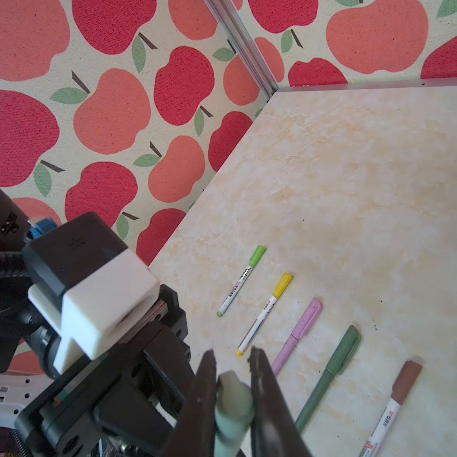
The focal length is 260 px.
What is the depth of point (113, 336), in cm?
10.7
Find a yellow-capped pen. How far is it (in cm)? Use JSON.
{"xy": [286, 278], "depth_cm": 40.1}
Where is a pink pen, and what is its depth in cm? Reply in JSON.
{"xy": [313, 310], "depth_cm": 35.0}
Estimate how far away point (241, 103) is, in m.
0.763
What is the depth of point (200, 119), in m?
0.709
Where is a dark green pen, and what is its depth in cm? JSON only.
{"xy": [344, 351], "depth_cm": 30.3}
